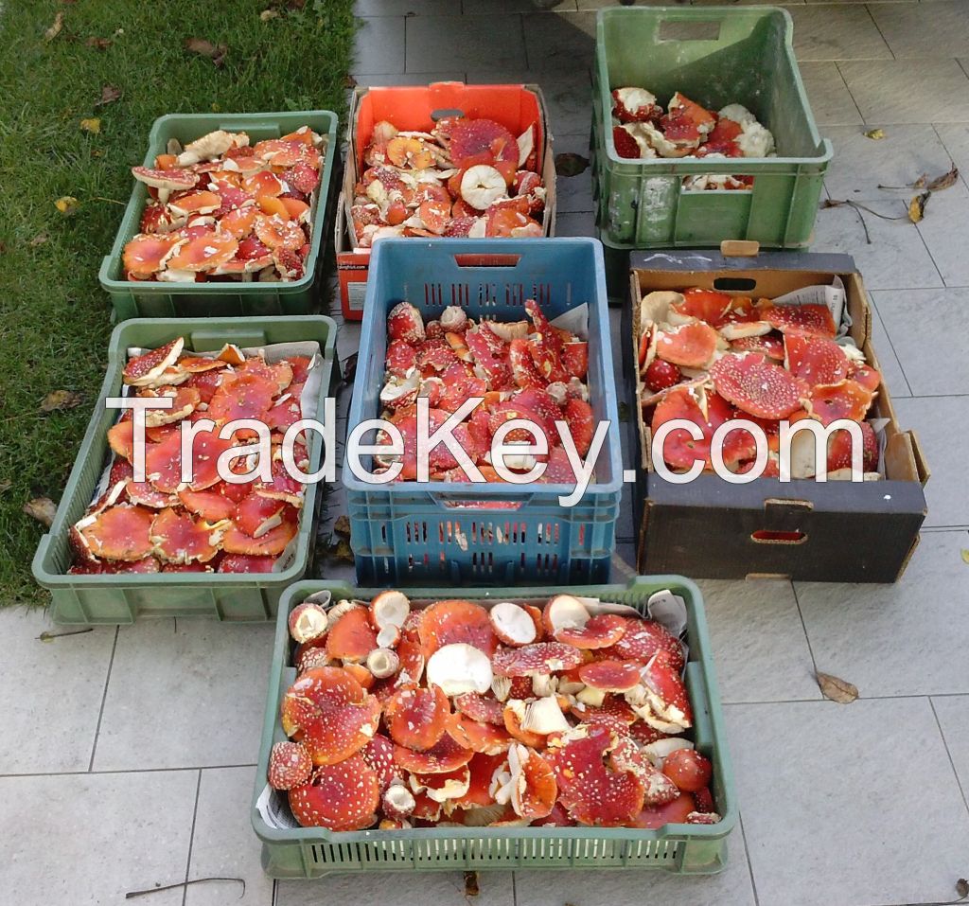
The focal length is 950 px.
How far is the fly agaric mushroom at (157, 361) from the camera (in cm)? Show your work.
Endpoints: (122, 372), (182, 351)
True size ~ 19.4 cm
Size in the image = sqrt((182 - 122)**2 + (372 - 351)**2) = 64 px
Depth = focal length * true size / size in the image = 950 * 19.4 / 64 = 288.0 cm
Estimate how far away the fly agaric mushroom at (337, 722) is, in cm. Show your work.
Endpoints: (297, 677), (363, 748)
True size ~ 21.2 cm
Size in the image = sqrt((363 - 297)**2 + (748 - 677)**2) = 97 px
Depth = focal length * true size / size in the image = 950 * 21.2 / 97 = 207.6 cm
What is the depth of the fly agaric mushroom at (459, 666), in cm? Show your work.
Endpoints: (425, 669), (492, 669)
True size ~ 15.4 cm
Size in the image = 492 - 425 = 67 px
Depth = focal length * true size / size in the image = 950 * 15.4 / 67 = 218.4 cm
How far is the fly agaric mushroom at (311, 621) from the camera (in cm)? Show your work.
Endpoints: (306, 602), (306, 644)
True size ~ 10.2 cm
Size in the image = 644 - 602 = 42 px
Depth = focal length * true size / size in the image = 950 * 10.2 / 42 = 230.7 cm
